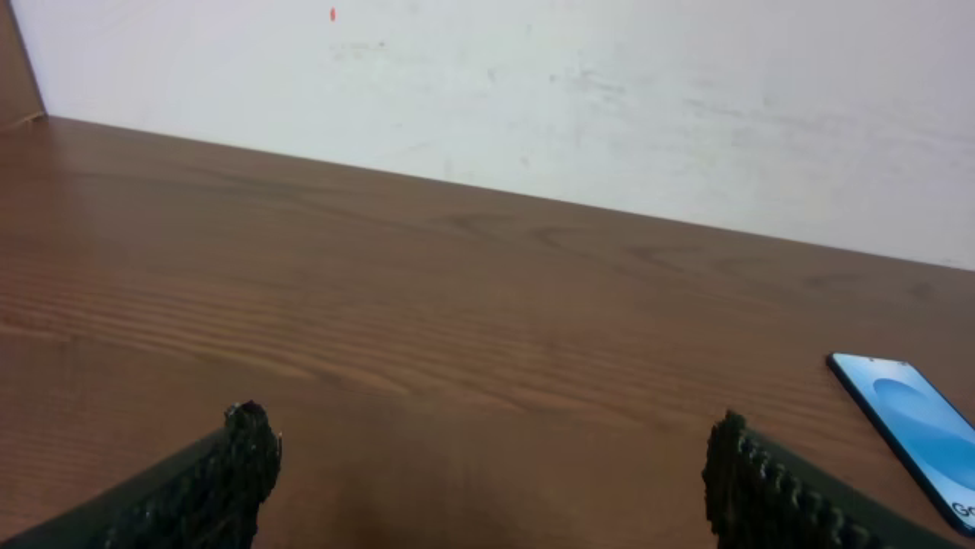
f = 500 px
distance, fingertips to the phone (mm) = 417
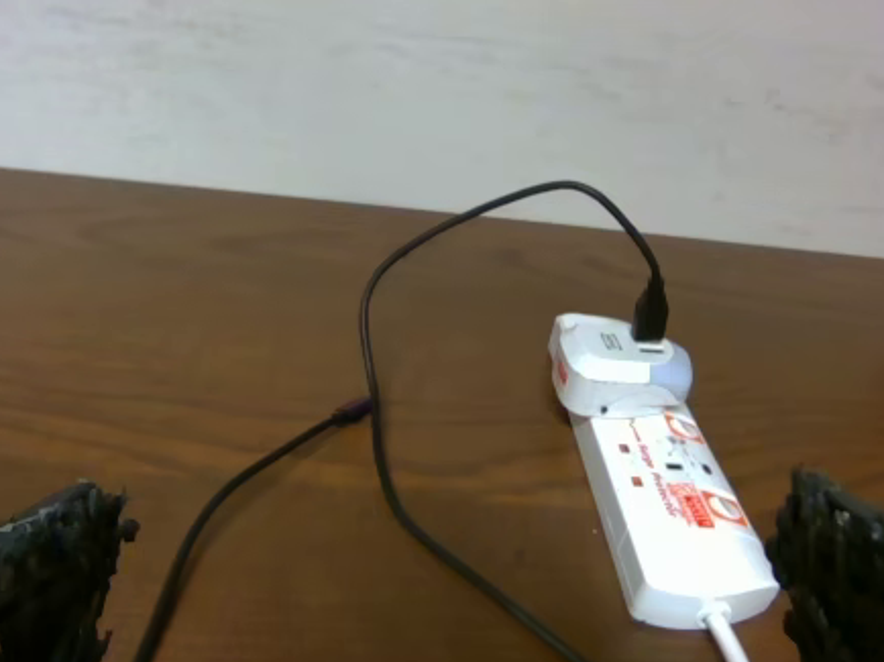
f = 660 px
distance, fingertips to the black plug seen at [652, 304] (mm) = 288
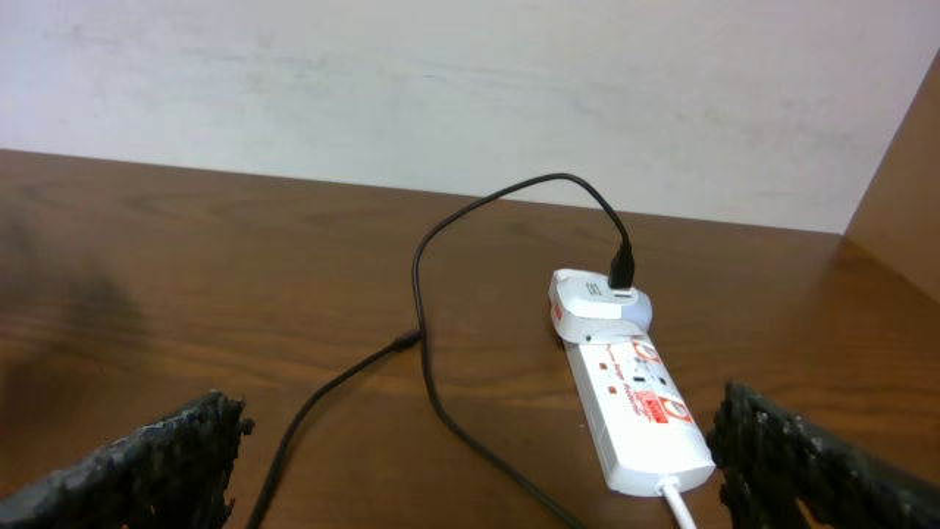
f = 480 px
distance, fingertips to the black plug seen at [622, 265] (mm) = 288
